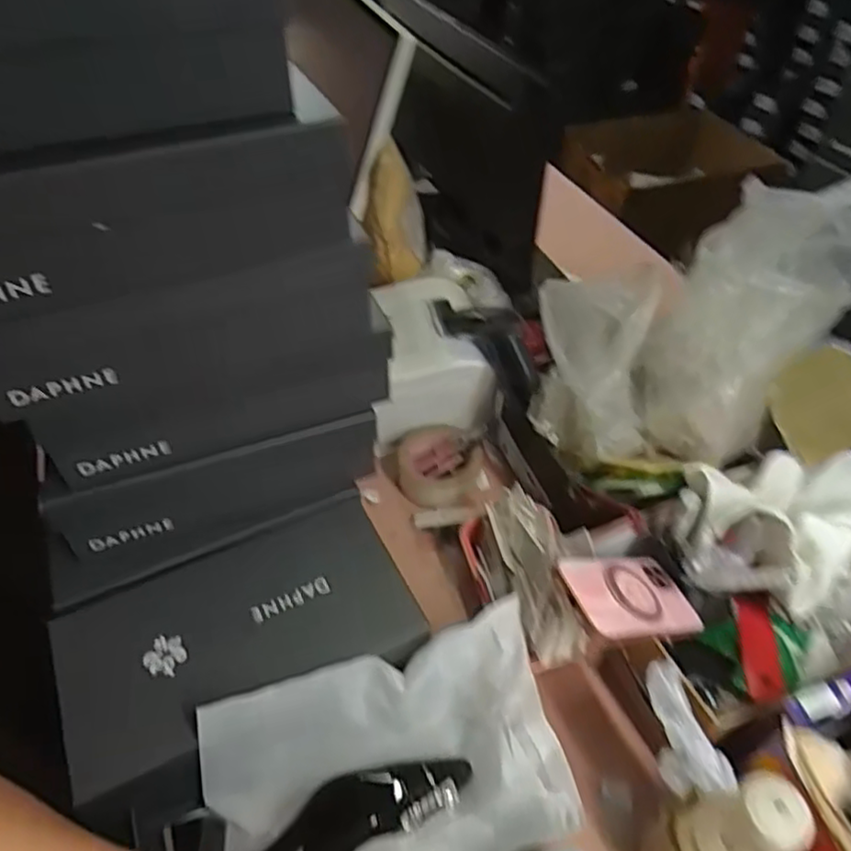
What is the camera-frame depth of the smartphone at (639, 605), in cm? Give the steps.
Edge pixels: (557, 562), (703, 629)
True size across the line of sight: about 13.7 cm
Apparent size = sqrt((703 - 557)^2 + (629 - 562)^2) = 161 px
Focal length: about 660 px
Depth = focal length * true size / apparent size = 660 * 13.7 / 161 = 56.2 cm
